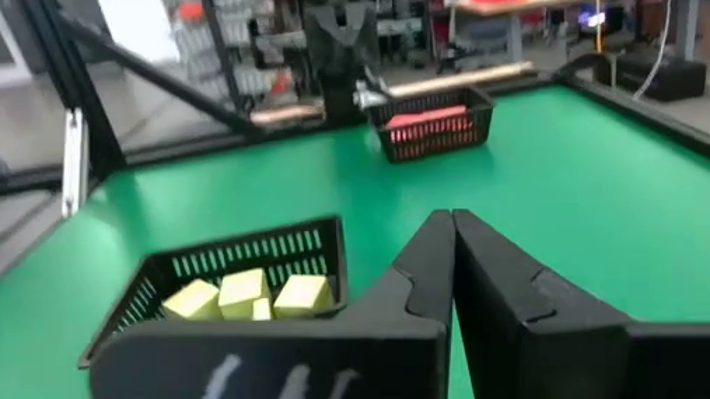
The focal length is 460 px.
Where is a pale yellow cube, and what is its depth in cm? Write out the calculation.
Position in the image: (242, 289)
Opposite edges: (219, 301), (267, 291)
Size in the image = √((267 − 219)² + (301 − 291)²) = 49 px
Actual size ≈ 3.2 cm
Depth = focal length × actual size ÷ size in the image = 460 × 3.2 ÷ 49 = 30.0 cm
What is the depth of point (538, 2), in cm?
247.0
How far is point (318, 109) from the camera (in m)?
0.762
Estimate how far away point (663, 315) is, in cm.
29.0
